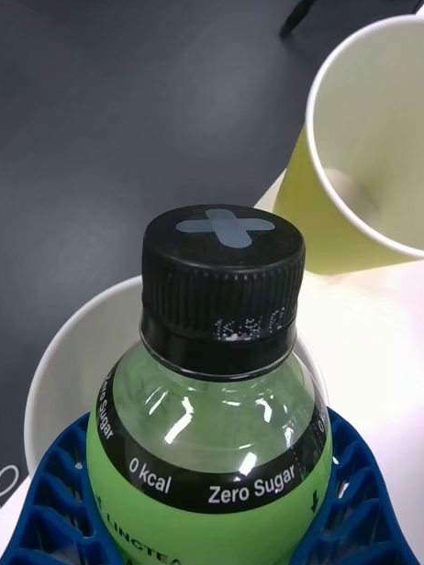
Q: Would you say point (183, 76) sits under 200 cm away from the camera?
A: yes
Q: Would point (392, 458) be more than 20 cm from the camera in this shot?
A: yes
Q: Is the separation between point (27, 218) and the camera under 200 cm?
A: yes
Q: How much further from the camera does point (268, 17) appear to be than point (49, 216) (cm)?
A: About 20 cm further away.
